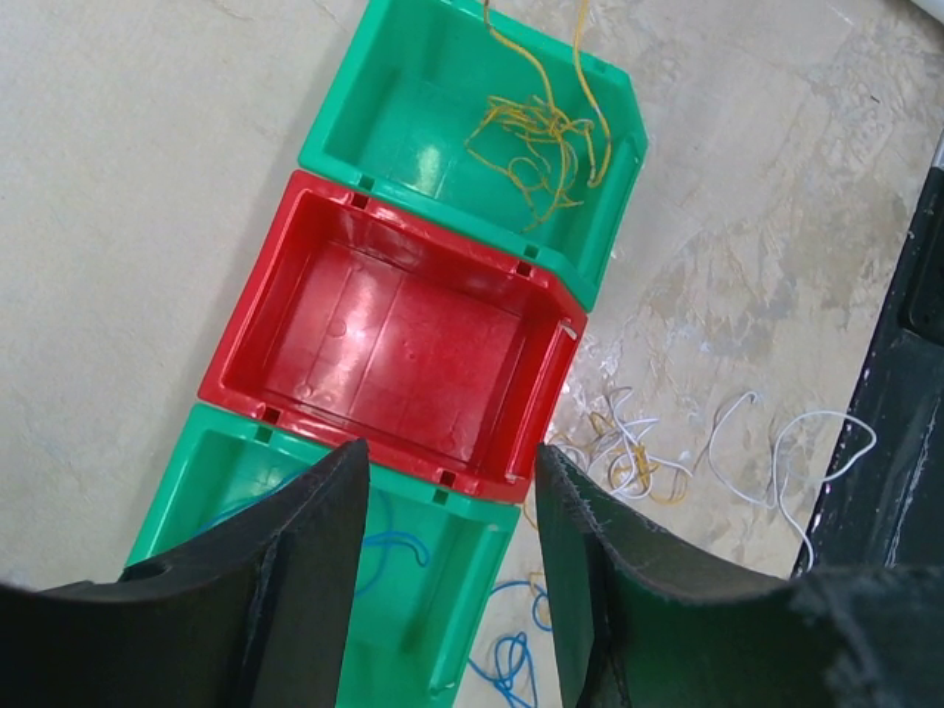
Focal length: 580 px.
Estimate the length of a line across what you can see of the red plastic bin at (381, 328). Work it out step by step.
True size ≈ 17.8 cm
Edge pixels: (249, 284), (556, 396)
Size in pixels = √((556 - 249)² + (396 - 284)²) = 327 px
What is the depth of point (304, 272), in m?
0.35
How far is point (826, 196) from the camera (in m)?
0.42
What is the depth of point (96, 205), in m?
0.33
